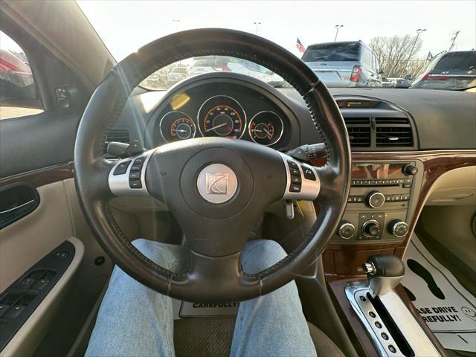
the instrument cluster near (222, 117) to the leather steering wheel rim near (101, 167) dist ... 0.416m
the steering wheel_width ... 0.381m
